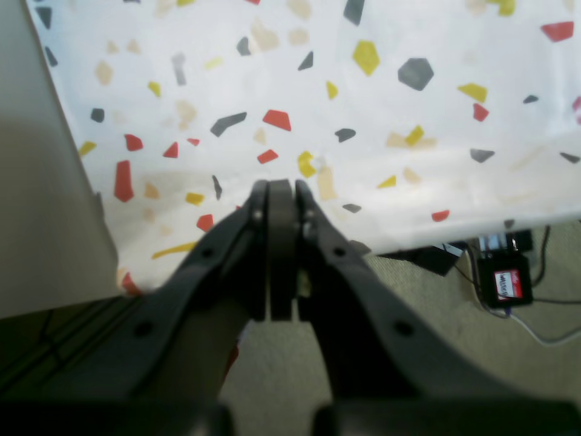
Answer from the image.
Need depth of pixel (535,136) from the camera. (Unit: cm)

about 15 centimetres

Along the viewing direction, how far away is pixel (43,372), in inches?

about 18 inches

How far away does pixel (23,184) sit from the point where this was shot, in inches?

about 7 inches

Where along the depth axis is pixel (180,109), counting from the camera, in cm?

about 16 centimetres

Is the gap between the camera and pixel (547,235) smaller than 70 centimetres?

no

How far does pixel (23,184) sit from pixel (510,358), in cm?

about 132 centimetres

